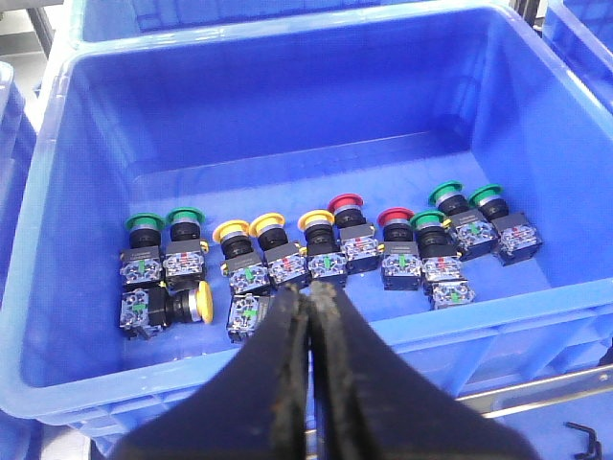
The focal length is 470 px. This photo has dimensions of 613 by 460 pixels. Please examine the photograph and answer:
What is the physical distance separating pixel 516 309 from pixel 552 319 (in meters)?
0.031

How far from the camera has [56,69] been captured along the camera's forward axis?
0.416 meters

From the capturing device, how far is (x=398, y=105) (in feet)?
1.783

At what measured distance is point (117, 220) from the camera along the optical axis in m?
0.464

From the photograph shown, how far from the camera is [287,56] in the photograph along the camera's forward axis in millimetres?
464

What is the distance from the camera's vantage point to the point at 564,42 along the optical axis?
0.455 meters

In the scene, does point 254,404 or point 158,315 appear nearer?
point 254,404

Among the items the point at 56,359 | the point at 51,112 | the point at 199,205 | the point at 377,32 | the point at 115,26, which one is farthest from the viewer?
the point at 115,26

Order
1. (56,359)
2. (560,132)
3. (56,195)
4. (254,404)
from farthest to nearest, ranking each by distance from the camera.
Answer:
(560,132)
(56,195)
(56,359)
(254,404)

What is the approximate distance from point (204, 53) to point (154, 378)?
1.009ft

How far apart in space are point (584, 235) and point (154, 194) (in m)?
0.425

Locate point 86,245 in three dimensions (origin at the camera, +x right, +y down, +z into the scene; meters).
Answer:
(-0.175, 0.029, 0.375)

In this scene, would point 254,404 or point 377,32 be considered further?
point 377,32

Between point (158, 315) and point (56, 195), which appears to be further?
point (158, 315)

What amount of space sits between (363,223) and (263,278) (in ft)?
0.380

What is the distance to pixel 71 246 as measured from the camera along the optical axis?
0.346 metres

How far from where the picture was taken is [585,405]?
15.09 inches

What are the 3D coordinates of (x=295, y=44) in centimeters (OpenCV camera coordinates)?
(-1.1, -15.8, 45.5)

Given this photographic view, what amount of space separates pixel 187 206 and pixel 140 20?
0.411m

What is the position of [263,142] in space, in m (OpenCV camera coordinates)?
(-0.050, -0.077, 0.545)

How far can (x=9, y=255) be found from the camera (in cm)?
33.9

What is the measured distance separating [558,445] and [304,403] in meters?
0.367

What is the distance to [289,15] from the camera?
2.502 ft
